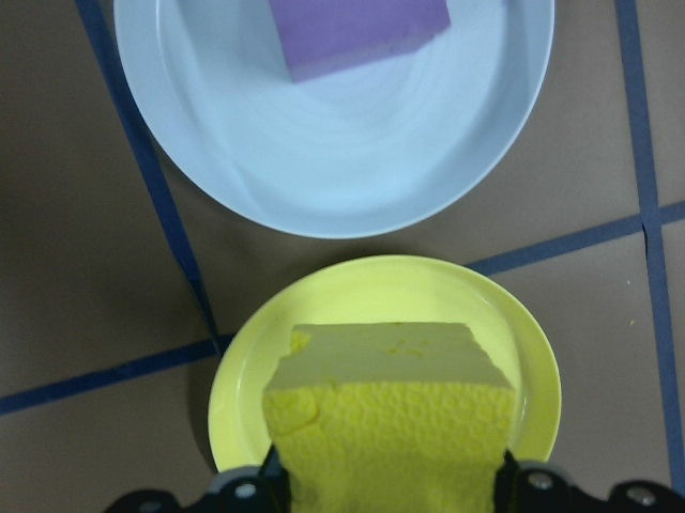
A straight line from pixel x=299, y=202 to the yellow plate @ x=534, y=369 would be sixteen centimetres long.
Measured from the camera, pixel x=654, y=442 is thirty centimetres away.
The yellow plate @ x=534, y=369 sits twenty-eight centimetres from the camera.
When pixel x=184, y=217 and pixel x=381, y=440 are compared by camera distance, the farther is pixel x=184, y=217.
